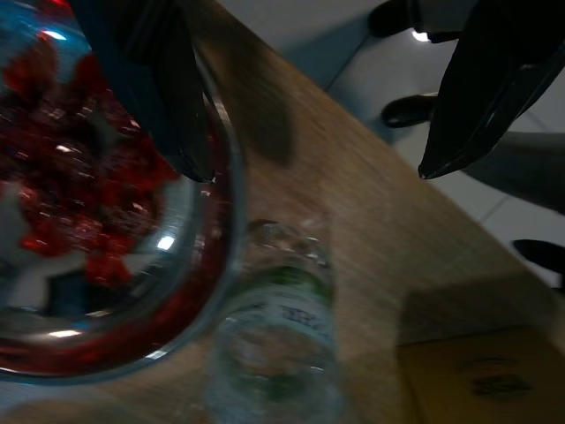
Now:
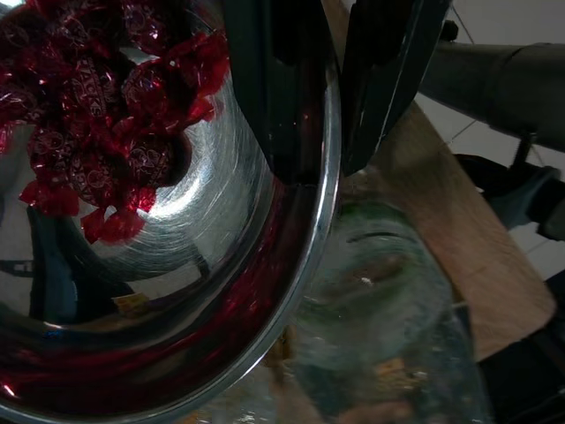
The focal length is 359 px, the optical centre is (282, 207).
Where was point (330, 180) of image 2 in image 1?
moved
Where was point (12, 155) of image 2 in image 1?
out of view
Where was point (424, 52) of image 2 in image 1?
on the gripper
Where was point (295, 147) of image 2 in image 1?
moved
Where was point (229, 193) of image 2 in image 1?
moved
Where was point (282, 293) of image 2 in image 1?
on the gripper
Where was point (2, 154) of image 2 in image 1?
out of view
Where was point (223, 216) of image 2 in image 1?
moved
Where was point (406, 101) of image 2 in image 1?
on the gripper
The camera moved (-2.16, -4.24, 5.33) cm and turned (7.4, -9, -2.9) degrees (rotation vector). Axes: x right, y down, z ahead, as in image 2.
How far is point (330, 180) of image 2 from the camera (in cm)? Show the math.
In image 1: it moved, so can't triangulate
Depth ~ 8.0 cm
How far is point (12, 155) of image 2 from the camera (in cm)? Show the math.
In image 1: out of view, so can't triangulate
Depth ~ 15.0 cm
